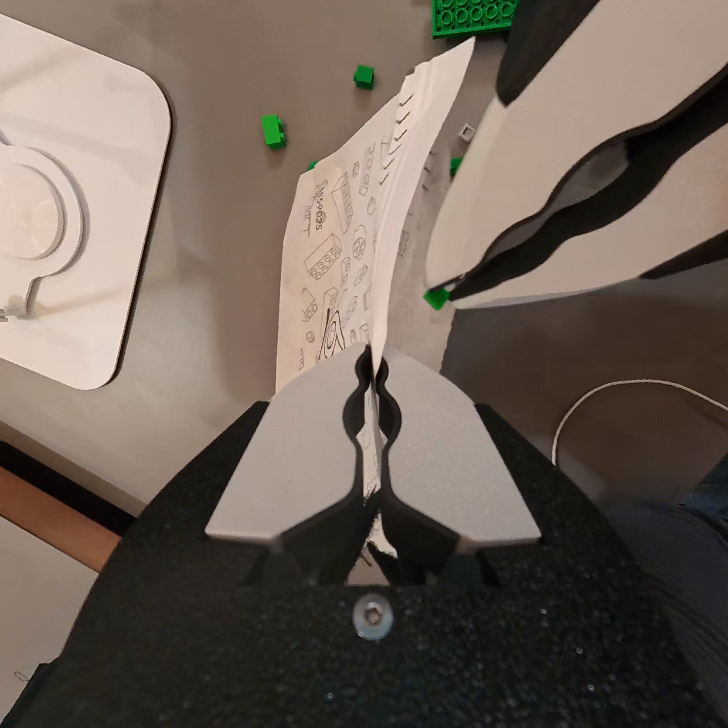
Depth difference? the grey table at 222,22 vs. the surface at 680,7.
approx. 15.9 centimetres

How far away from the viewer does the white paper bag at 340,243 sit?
approx. 18.4 centimetres

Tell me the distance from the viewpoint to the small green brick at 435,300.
approx. 13.3 centimetres

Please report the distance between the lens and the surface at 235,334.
approx. 25.9 centimetres

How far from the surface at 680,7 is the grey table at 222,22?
approx. 26.1 centimetres

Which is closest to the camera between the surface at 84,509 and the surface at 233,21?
the surface at 233,21

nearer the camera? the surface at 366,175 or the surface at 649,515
the surface at 366,175

